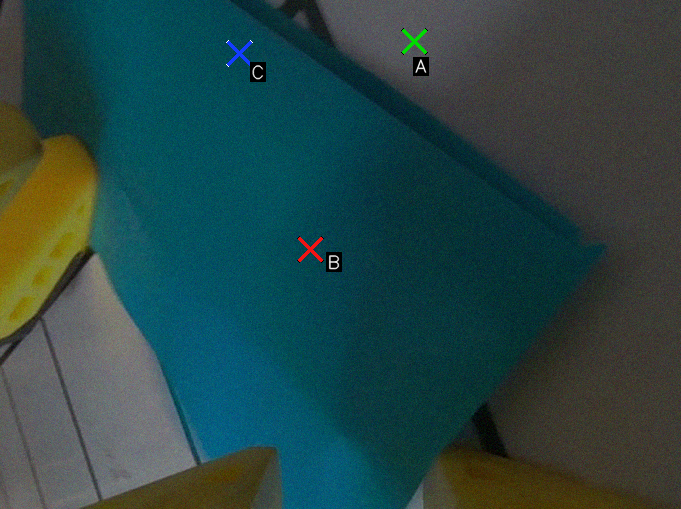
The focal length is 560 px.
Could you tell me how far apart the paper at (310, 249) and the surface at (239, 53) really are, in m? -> ~0.041 m
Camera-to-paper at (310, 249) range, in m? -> ~0.104 m
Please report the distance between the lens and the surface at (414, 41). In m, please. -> ~0.084 m
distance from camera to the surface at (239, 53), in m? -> ~0.108 m
